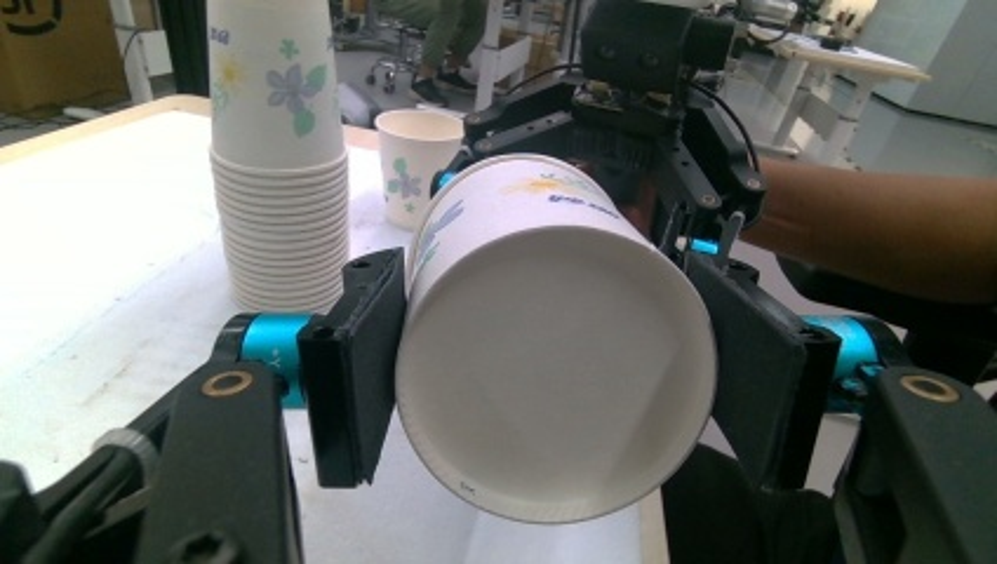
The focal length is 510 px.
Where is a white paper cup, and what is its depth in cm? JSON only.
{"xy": [556, 370], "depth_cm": 9.0}
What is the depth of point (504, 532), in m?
0.216
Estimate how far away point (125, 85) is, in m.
2.173
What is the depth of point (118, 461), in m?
0.064
